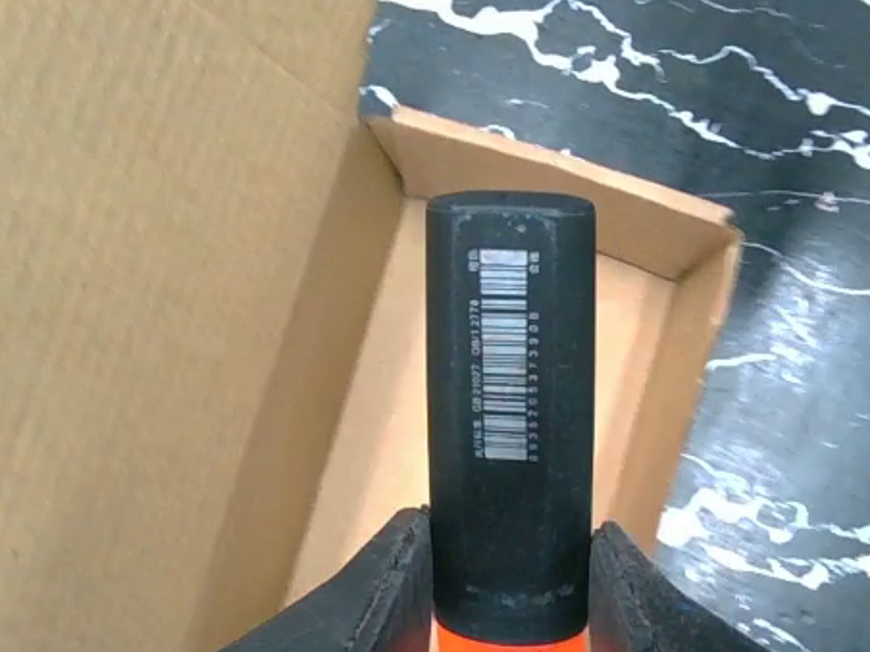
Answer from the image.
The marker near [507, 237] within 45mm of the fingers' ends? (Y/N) N
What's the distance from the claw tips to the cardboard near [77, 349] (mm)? 92mm
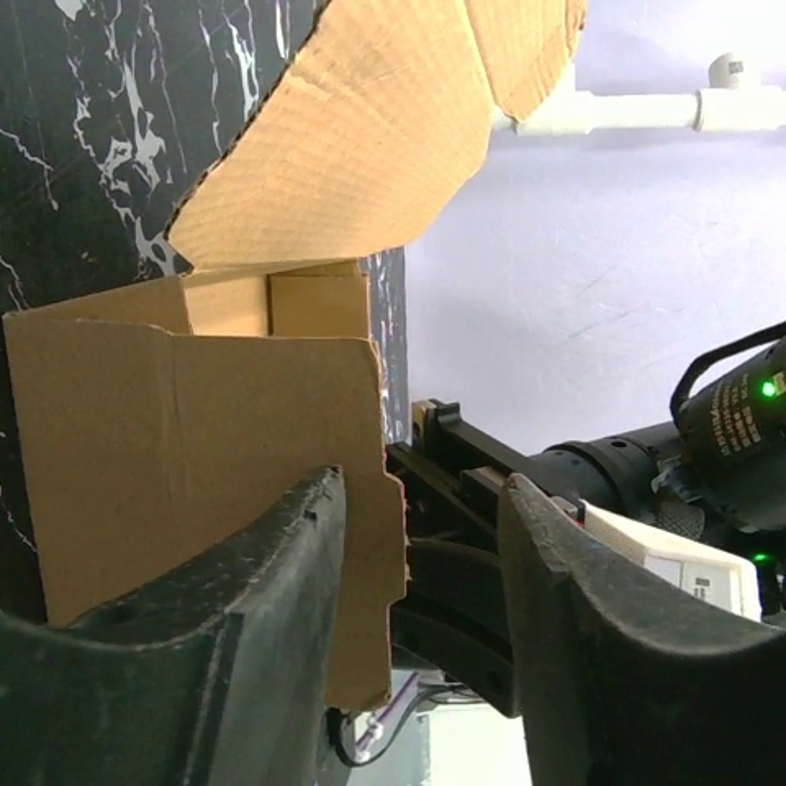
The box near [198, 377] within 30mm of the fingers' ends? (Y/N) N
